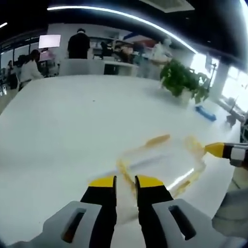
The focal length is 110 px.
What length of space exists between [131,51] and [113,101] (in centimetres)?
457.1

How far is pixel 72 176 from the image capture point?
0.20 meters

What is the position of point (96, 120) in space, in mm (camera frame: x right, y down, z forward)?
(-101, -13, 401)

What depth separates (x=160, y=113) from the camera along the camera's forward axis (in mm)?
539

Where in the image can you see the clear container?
(161, 163)

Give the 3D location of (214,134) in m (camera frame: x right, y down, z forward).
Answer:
(0.506, 0.058, 0.457)

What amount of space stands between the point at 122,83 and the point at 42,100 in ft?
2.04

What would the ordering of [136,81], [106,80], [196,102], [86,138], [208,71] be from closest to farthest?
[86,138]
[196,102]
[106,80]
[136,81]
[208,71]

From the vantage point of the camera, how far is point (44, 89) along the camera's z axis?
576 mm

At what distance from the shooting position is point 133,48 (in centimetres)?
393.5

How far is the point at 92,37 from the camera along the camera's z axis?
3377mm

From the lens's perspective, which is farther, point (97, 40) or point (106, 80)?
point (97, 40)

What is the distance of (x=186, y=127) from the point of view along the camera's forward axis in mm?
462

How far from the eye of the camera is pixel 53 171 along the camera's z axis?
20.0 cm

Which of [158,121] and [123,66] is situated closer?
[158,121]

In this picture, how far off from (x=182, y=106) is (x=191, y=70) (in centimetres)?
26.8

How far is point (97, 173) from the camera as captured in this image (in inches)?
8.83

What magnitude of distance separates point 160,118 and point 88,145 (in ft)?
1.15
